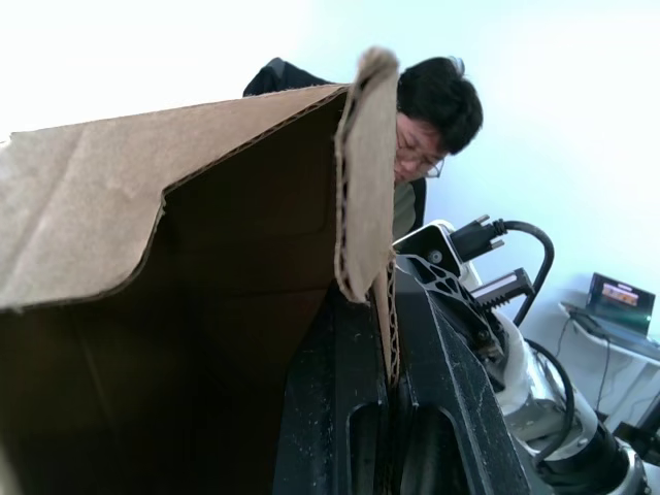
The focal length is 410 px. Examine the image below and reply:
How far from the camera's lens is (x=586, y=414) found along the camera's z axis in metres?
0.296

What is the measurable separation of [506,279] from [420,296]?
189mm

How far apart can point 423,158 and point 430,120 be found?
0.084 metres

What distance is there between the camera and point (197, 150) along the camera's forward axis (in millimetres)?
62

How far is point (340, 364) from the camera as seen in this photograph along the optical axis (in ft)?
0.211

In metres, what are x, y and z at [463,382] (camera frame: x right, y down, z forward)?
(0.022, 0.022, 0.065)

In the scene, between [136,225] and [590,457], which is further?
[590,457]

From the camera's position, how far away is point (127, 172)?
6.1 centimetres

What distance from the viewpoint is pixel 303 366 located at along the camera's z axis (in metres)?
0.066

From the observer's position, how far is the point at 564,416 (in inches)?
11.26

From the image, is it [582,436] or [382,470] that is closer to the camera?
[382,470]

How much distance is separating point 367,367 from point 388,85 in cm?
4.4

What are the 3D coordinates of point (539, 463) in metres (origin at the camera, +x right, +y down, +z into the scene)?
(0.161, 0.166, 0.305)

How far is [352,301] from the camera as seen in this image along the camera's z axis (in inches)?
2.90

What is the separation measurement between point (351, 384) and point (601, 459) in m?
0.331

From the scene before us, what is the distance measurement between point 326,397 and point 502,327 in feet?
0.691

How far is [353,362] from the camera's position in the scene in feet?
0.211

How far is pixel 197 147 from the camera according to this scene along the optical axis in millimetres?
62

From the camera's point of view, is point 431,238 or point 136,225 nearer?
point 136,225

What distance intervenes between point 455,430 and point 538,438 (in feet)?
0.981

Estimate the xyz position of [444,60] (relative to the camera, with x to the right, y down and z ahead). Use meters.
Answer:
(0.249, -0.402, 0.871)
